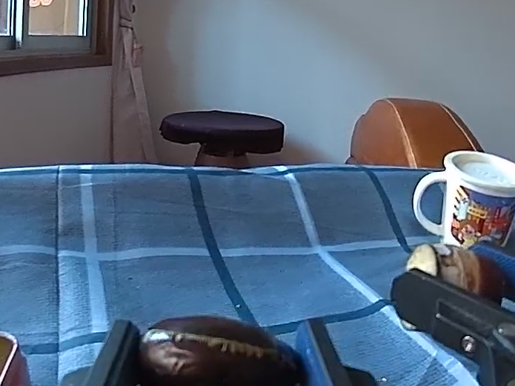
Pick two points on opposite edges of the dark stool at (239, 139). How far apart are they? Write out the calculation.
True span ≈ 57.1 cm
Edges: (162, 135), (283, 142)
Span in the image = √((283 − 162)² + (142 − 135)²) = 121 px
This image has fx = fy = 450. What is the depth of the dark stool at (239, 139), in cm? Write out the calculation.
Distance from the camera = focal length × true span / span in the image = 450 × 57.1 / 121 = 212.4 cm
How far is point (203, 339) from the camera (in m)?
0.10
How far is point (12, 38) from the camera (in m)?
1.60
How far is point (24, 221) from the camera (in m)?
0.37
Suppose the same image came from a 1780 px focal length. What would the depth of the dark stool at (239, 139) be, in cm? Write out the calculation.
Distance from the camera = focal length × true span / span in the image = 1780 × 57.1 / 121 = 840.0 cm
